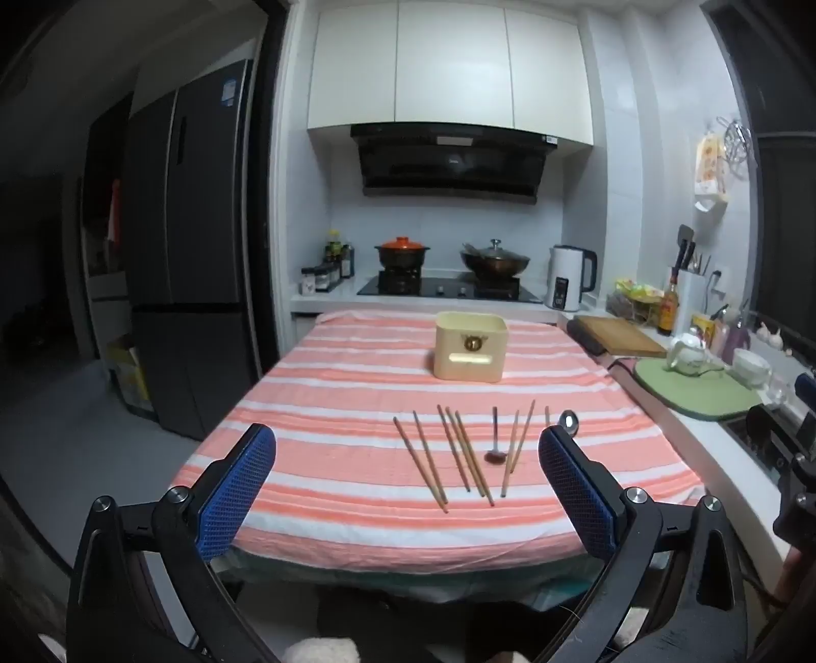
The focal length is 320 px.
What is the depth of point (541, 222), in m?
1.53
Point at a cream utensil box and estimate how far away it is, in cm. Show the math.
Location: (472, 341)
Opposite edges: (435, 344), (505, 349)
Span in pixels = √((505 - 435)² + (349 - 344)²) = 70 px
Physical span ≈ 15.9 cm
Depth = focal length · physical span / span in pixels = 320 · 15.9 / 70 = 72.7 cm
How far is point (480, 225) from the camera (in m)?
1.57
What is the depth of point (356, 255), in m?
1.68
